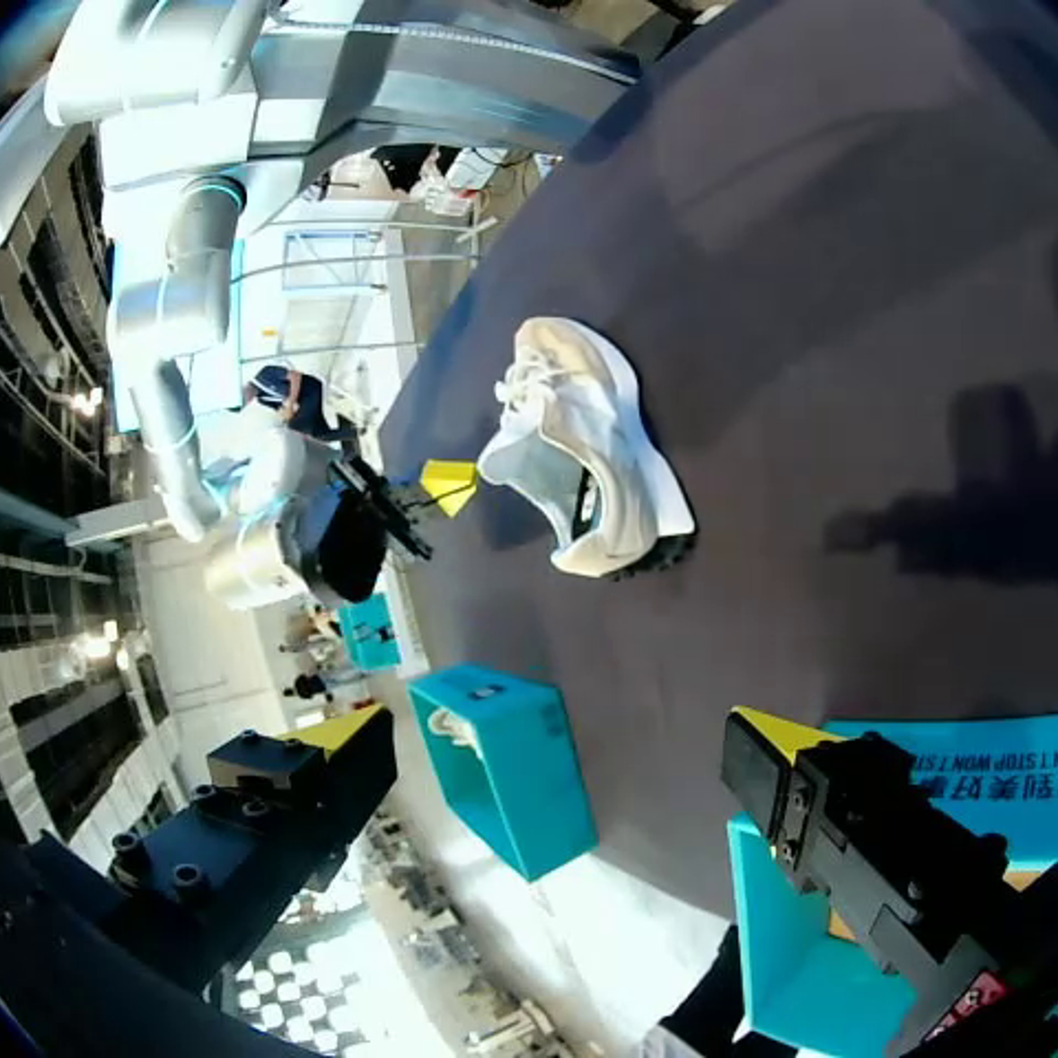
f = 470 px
[INFO] sensor-to-shoe located at (587, 441) distance: 37cm
[INFO] the shoe located at (587, 441) est. width: 15cm
